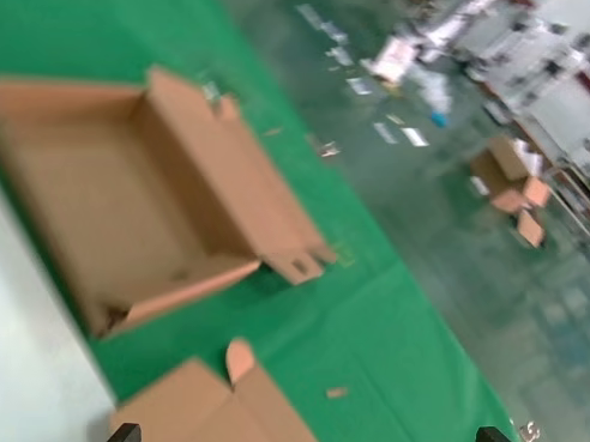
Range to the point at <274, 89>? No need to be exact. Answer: 0.89 m
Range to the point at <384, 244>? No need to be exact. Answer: 0.83 m
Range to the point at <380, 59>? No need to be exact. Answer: 3.92 m
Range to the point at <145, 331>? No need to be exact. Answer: 0.42 m
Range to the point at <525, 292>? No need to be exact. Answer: 3.69 m
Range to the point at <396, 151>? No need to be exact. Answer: 3.47 m
